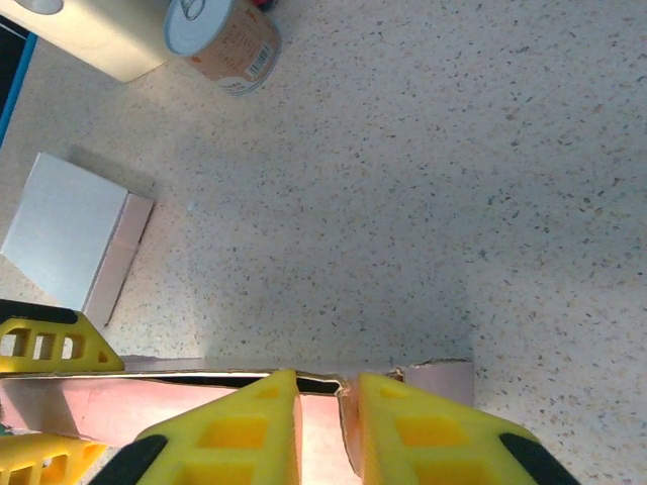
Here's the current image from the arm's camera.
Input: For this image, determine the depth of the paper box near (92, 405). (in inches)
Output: 6 inches
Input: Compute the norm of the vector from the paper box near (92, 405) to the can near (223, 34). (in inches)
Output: 10 inches
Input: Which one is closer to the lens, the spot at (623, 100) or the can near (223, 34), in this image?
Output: the spot at (623, 100)
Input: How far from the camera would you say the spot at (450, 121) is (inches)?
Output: 10 inches
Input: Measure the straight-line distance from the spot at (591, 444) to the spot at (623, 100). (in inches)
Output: 7 inches
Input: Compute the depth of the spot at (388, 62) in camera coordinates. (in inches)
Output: 11 inches
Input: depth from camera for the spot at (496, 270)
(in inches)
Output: 9 inches
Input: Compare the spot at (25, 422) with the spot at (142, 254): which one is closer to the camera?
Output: the spot at (25, 422)
